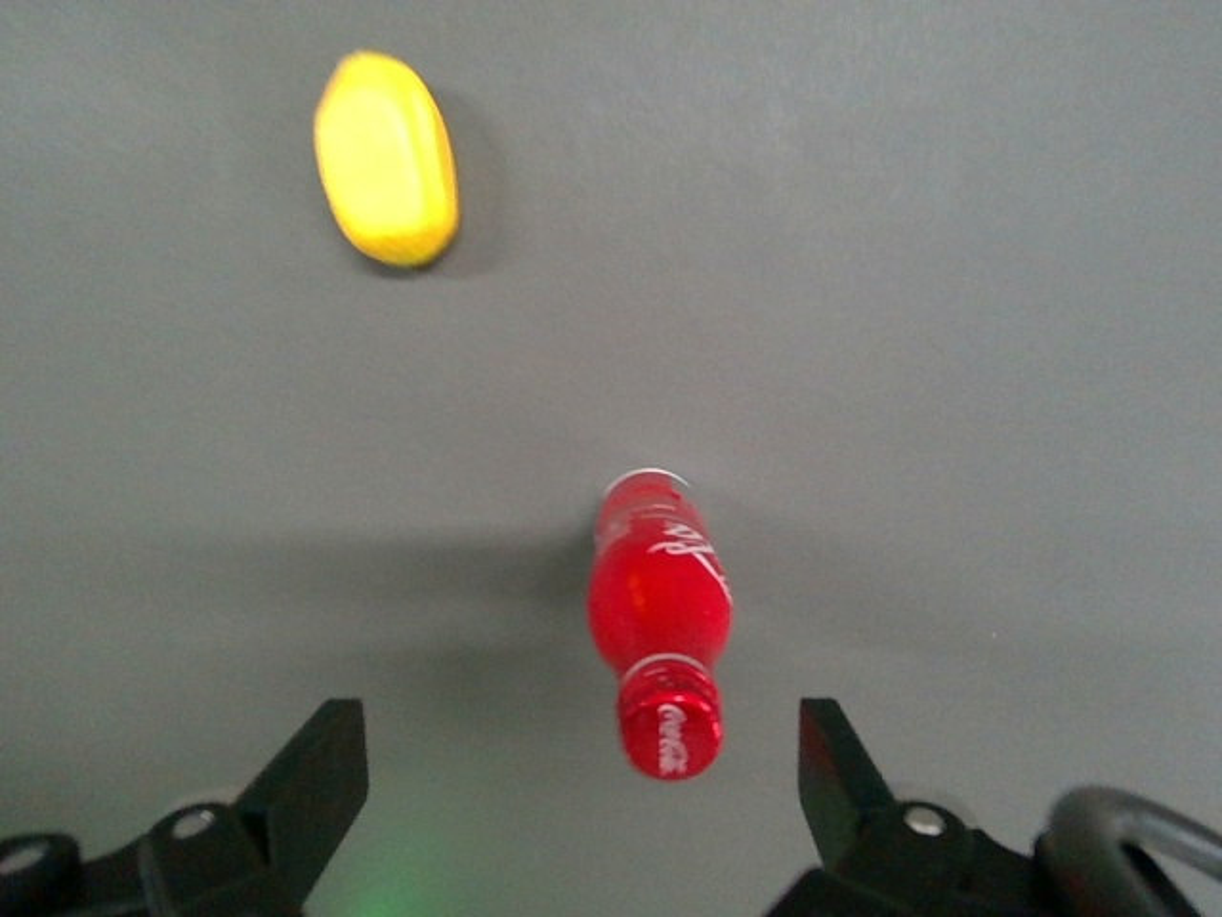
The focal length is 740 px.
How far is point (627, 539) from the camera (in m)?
0.247
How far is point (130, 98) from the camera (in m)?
0.313
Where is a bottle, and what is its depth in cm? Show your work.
Position in the image: (659, 591)
Edges: (590, 623), (730, 623)
Size in the image = 730 − 590 = 140 px
True size ≈ 4.2 cm
Distance from the camera = focal length × true size ÷ size in the image = 740 × 4.2 ÷ 140 = 22.2 cm
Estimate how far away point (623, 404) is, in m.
0.349
